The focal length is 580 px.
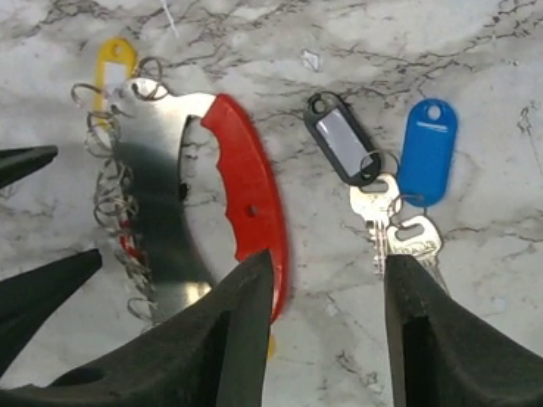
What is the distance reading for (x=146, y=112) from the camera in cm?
31.3

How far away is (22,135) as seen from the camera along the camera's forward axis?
354mm

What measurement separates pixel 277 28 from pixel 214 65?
0.126ft

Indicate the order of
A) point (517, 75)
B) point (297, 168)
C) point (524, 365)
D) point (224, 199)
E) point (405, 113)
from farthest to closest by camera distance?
point (224, 199), point (297, 168), point (405, 113), point (517, 75), point (524, 365)

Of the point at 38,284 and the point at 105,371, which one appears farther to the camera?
the point at 38,284

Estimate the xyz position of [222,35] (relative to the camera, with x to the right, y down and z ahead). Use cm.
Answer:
(-2.3, -8.1, 28.3)

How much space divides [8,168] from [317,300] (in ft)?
0.503

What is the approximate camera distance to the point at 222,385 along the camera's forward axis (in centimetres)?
9.2

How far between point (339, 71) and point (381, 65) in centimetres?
2.0

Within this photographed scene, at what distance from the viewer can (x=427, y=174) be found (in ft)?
0.820

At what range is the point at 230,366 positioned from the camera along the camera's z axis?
3.85 inches

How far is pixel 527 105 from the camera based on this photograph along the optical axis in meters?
0.228

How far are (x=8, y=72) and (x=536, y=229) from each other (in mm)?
296

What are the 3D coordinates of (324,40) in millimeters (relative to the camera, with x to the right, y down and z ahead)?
(24, -74, 261)

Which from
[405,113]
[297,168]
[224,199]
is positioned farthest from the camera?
[224,199]

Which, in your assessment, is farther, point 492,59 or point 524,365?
point 492,59

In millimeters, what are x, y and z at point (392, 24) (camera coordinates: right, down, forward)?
(52, -78, 245)

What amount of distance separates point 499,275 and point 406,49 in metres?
0.109

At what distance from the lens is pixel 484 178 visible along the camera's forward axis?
24.3 cm

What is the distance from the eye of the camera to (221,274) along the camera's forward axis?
1.039 ft

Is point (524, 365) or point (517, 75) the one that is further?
point (517, 75)

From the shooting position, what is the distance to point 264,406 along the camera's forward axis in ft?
1.071

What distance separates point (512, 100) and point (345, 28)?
8.0cm
